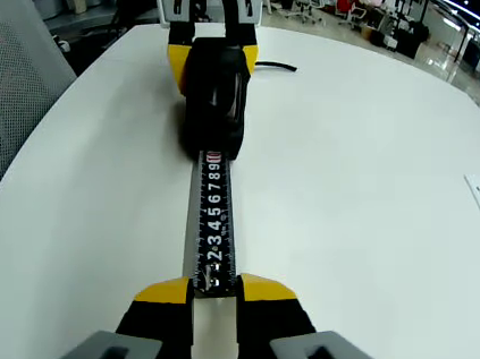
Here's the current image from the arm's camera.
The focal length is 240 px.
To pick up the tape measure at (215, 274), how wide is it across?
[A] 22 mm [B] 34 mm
[A] 22 mm
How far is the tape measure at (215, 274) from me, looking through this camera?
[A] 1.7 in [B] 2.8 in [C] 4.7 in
[C] 4.7 in
